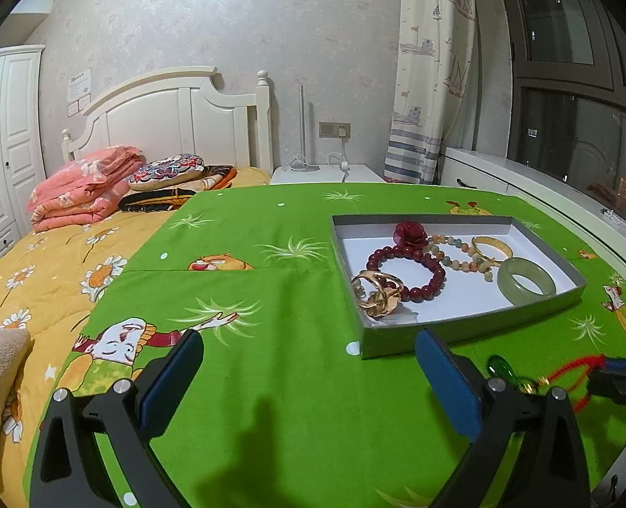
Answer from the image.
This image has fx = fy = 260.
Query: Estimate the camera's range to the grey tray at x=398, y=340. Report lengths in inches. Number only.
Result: 6.2
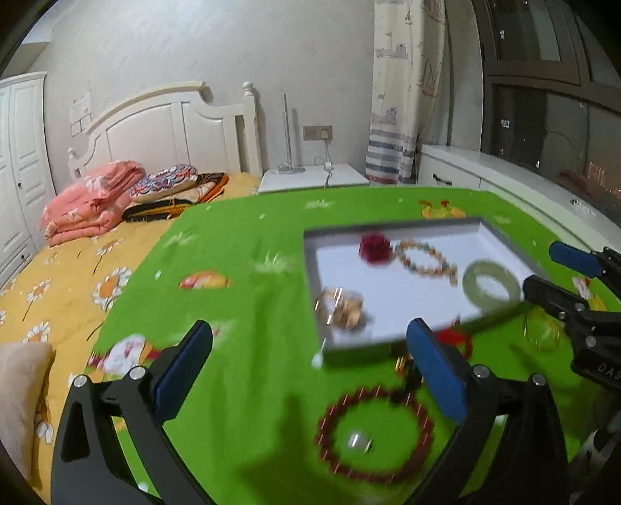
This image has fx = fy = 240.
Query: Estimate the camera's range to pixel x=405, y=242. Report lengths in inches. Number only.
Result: 11.7
